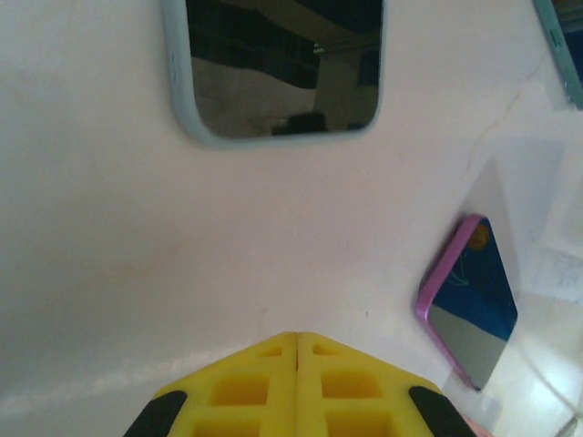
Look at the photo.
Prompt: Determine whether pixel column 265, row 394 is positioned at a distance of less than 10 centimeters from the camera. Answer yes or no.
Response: yes

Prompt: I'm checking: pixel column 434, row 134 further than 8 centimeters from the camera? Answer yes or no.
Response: yes

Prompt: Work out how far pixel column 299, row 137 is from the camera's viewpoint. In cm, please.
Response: ~11.6 centimeters

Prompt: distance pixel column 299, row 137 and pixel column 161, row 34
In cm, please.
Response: ~4.8 centimeters

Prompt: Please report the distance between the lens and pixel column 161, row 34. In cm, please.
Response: ~8.9 centimeters

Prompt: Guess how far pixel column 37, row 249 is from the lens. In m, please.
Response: ~0.082 meters

